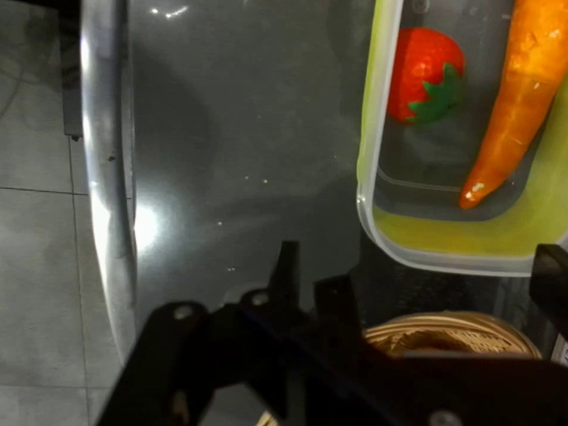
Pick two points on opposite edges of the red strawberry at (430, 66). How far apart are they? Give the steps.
True size: about 4.1 cm
Edge pixels: (421, 123), (436, 31)
Size in pixels = sqrt((436 - 421)^2 + (123 - 31)^2) = 93 px
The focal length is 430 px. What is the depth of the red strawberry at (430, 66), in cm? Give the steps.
Depth = focal length * true size / size in pixels = 430 * 4.1 / 93 = 19.0 cm
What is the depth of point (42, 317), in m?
1.200
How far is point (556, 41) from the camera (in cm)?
19.9
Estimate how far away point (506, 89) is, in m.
0.218
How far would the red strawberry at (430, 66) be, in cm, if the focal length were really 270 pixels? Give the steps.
Depth = focal length * true size / size in pixels = 270 * 4.1 / 93 = 11.9 cm
